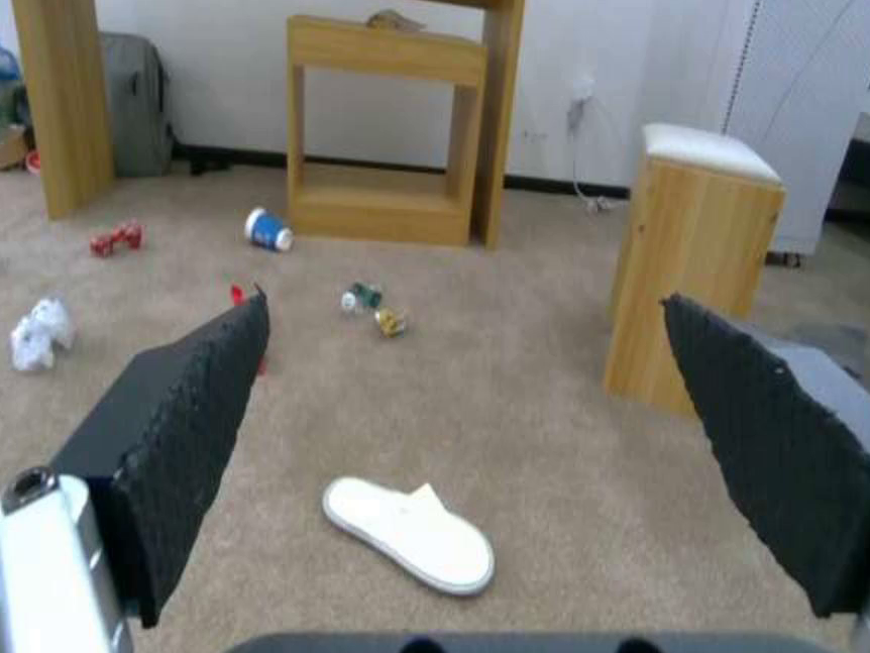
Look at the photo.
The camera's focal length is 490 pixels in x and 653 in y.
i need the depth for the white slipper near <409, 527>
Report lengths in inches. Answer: 27.6 inches
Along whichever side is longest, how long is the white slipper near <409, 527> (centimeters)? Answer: 25.5 centimeters
